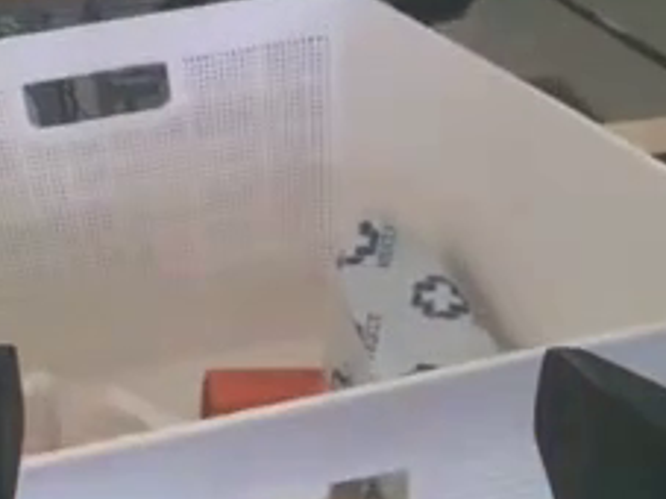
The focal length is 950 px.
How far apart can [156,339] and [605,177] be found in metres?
0.318

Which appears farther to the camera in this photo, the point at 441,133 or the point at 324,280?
the point at 324,280

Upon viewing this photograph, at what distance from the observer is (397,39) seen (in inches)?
17.80

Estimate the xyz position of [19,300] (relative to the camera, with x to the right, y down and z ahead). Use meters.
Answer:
(-0.177, 0.029, 0.520)

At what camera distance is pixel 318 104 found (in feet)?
1.721

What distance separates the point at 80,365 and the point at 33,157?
0.132 m

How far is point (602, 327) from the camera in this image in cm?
32.0

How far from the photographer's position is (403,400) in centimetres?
20.7

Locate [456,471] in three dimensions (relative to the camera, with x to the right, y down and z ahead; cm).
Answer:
(2.7, 5.0, 22.2)

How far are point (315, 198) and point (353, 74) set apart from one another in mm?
76

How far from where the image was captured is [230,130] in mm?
516

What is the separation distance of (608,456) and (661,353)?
13.4cm

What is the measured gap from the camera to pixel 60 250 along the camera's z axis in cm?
51.4

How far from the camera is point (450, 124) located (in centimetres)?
40.5

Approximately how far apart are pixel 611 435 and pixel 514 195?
10.75 inches

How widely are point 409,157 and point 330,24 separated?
103mm

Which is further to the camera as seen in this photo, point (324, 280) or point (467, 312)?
point (324, 280)

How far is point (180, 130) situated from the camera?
50.7 cm

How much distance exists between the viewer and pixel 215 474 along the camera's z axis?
0.203 m

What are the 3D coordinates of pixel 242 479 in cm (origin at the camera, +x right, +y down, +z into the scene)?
(-2.0, 5.0, 20.6)
